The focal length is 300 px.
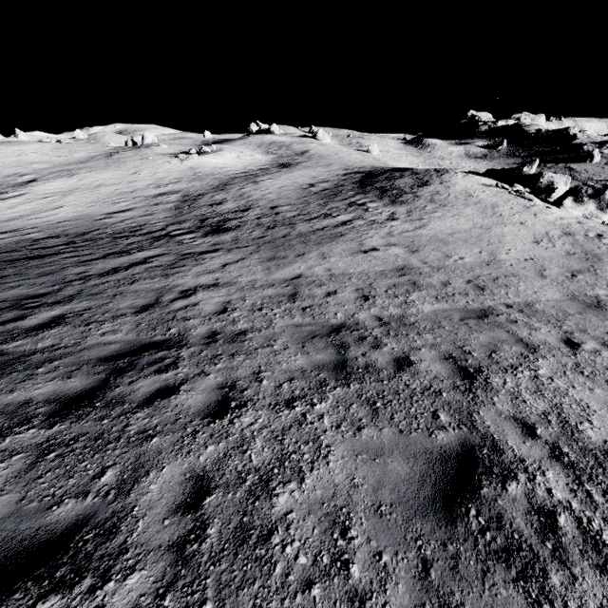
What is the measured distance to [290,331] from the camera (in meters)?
7.14

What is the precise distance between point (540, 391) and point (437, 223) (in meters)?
14.5

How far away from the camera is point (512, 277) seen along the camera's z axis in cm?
1094

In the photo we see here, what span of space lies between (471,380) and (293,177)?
104ft

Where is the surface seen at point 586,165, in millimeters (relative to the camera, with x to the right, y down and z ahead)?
(64265, -31430, 69125)

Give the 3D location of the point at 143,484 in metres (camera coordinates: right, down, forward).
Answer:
(-1.64, 1.84, 3.12)

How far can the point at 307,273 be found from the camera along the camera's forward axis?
36.8ft

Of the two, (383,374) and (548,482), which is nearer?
(548,482)

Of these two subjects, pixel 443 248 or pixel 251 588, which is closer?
pixel 251 588

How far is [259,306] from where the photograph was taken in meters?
8.48

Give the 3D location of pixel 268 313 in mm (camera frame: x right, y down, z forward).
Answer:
(-949, 241, 8102)

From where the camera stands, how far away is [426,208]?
2014 cm

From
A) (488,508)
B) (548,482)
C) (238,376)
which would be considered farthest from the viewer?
(238,376)

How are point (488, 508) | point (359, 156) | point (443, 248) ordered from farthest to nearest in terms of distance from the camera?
point (359, 156) → point (443, 248) → point (488, 508)

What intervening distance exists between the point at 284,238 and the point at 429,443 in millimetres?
13360

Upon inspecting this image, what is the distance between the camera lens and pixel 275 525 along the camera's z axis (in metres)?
2.75

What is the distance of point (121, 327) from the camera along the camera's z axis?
7215 millimetres

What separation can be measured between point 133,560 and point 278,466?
1460 millimetres

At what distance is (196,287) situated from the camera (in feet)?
32.4

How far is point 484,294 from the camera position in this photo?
31.5ft

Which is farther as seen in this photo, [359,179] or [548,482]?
[359,179]

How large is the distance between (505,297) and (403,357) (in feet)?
18.6

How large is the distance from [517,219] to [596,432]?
57.8 feet
